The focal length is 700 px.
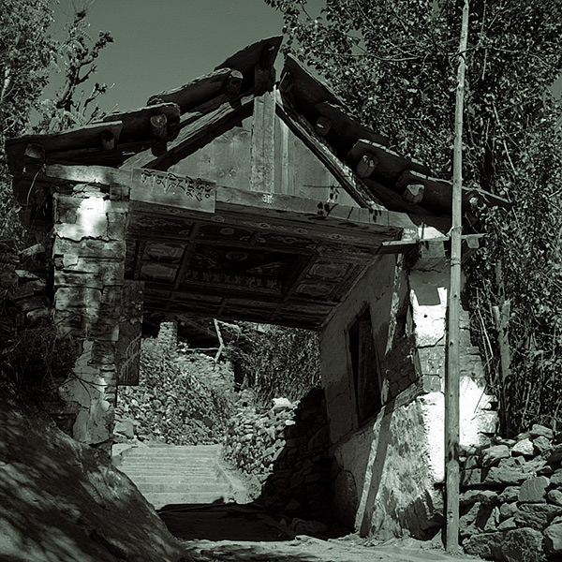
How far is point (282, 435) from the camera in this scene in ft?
40.8

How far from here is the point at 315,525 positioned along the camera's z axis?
899cm

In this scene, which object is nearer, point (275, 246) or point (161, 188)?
point (161, 188)

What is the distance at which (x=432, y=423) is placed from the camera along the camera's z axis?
7078 millimetres

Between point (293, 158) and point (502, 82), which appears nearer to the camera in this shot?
point (293, 158)

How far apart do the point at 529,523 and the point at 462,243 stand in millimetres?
3170

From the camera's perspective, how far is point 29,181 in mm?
6789

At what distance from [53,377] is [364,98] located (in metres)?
7.68

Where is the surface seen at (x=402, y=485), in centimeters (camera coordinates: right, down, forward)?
(129, 217, 738)

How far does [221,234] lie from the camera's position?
8.15 m

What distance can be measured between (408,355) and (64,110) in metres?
9.32

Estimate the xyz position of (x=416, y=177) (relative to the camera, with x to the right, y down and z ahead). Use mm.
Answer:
(1537, -1176, 7895)

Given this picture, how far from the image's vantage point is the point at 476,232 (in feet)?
26.9

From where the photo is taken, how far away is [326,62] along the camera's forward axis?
12453 mm

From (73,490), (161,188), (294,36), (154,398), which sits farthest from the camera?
(154,398)

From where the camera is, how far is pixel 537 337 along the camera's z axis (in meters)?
7.57

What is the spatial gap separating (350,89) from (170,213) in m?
5.88

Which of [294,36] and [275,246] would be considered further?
[294,36]

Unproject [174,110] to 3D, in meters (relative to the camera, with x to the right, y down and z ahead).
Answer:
(-1.10, -1.76, 7.17)

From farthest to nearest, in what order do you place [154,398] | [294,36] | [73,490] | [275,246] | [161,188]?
[154,398] → [294,36] → [275,246] → [161,188] → [73,490]

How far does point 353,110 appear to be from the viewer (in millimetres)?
11312

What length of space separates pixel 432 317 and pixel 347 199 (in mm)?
1608

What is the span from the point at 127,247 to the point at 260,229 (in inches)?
70.2
